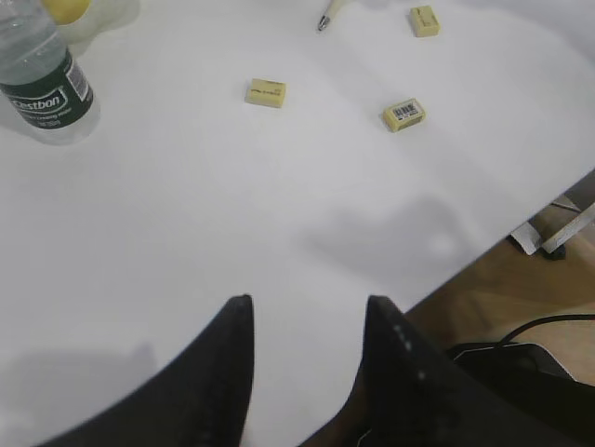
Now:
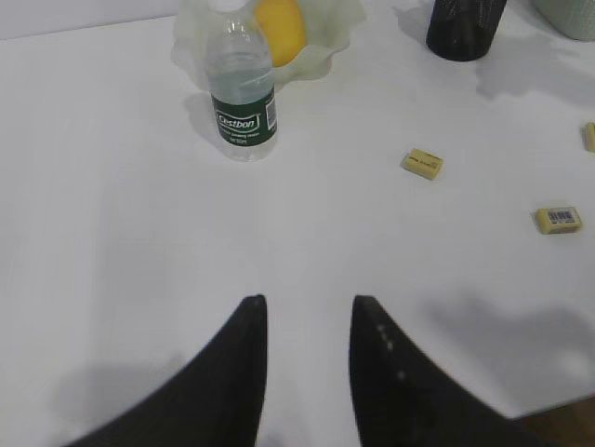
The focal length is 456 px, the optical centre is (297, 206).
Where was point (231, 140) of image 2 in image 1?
[41, 124]
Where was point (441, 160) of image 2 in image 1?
[283, 85]
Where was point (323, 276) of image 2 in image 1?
[194, 243]
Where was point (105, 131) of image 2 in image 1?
out of view
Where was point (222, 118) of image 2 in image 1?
[18, 103]
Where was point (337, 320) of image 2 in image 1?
[222, 284]
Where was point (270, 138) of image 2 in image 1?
[88, 109]
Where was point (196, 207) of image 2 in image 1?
[27, 212]
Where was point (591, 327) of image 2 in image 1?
[452, 208]
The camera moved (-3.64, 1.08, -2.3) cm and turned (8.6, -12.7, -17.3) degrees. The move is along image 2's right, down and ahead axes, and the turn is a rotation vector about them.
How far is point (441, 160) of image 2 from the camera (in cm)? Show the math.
Match in image 1: (283, 85)
Lens distortion: small
Without the rotation = (283, 85) rotated by (-8.6, 12.7, 17.3) degrees = (409, 170)
Disparity in x = 409 - 441 = -32 px
Pixels from centre = 409 - 297 = 112 px
Depth = (focal length * move right - pixels from centre * move ahead) / disparity = (456 * (-3.64) - 112 * (-2.3)) / (-32) = (-1659.84 - (-257.6)) / (-32) = -1402.24 / (-32) = 43.8 cm
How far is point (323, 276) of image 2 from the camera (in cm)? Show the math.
Match in image 1: (194, 243)
Lens distortion: small
Without the rotation = (194, 243) rotated by (-8.6, 12.7, 17.3) degrees = (278, 293)
Disparity in x = 278 - 323 = -45 px
Pixels from centre = 278 - 297 = -19 px
Depth = (focal length * move right - pixels from centre * move ahead) / disparity = (456 * (-3.64) - (-19) * (-2.3)) / (-45) = (-1659.84 - 43.7) / (-45) = -1703.54 / (-45) = 37.9 cm
